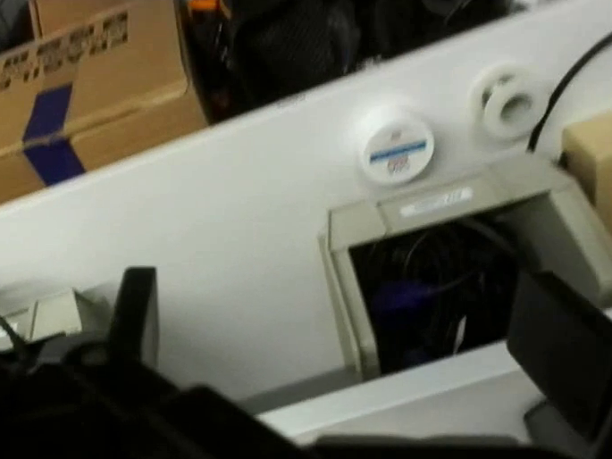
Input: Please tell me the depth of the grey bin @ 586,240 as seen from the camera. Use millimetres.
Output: 553
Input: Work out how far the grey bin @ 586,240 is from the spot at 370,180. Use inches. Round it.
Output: 7
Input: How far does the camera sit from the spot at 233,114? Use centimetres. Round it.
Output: 75
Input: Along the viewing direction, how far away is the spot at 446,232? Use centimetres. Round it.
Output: 63
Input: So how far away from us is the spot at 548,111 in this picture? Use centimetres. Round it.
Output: 62
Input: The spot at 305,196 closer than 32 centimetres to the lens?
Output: no
